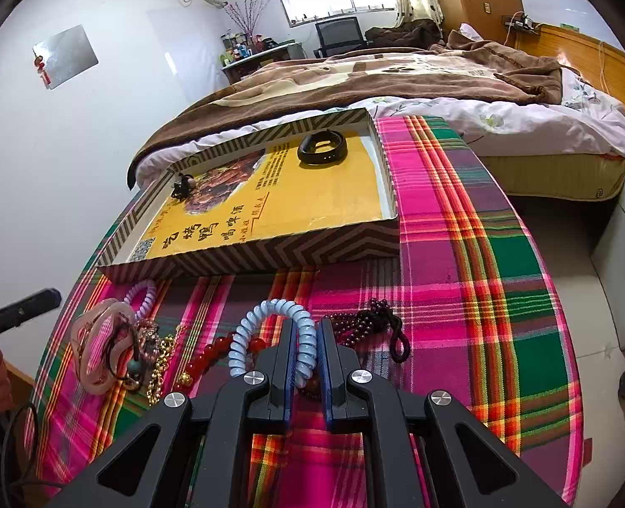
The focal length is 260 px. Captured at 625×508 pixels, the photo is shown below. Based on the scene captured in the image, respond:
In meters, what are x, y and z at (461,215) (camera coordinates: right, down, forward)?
(0.118, -0.031, 0.178)

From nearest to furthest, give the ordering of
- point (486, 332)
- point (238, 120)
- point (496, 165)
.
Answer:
point (486, 332) → point (496, 165) → point (238, 120)

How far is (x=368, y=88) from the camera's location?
25.92 inches

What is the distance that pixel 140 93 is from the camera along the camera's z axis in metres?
1.205

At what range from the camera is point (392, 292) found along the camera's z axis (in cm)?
15.3

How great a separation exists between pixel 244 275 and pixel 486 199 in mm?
215

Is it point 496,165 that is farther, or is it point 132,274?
point 496,165

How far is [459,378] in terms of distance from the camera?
0.107 meters

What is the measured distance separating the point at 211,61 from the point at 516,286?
2760 mm

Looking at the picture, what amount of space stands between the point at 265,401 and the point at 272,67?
1.998 metres

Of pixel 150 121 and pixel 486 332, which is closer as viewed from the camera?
pixel 486 332

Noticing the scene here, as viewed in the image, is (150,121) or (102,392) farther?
(150,121)

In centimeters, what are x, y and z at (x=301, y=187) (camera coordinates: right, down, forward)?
(-1.1, -6.7, 25.3)

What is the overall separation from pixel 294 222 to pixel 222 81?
2.617 metres

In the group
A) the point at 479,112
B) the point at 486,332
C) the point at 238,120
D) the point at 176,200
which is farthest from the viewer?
the point at 238,120

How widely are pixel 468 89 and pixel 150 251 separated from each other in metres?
0.864

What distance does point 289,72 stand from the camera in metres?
1.061

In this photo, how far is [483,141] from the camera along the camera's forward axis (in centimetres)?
45.3

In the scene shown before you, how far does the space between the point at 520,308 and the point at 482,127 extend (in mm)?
521

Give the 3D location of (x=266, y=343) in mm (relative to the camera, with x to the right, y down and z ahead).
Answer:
(-29, 56, 152)

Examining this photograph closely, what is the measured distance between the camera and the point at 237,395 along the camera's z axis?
0.218 feet

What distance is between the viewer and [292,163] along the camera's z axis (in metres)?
0.294

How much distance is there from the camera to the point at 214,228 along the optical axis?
0.814 ft
